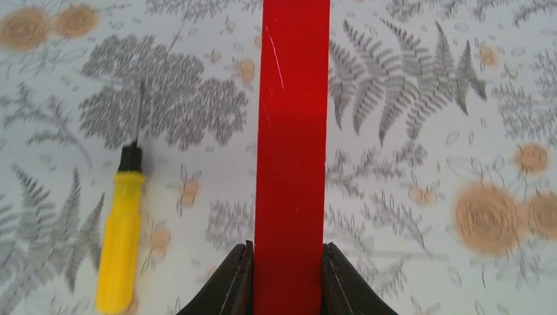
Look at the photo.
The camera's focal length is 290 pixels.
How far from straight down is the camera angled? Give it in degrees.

14°

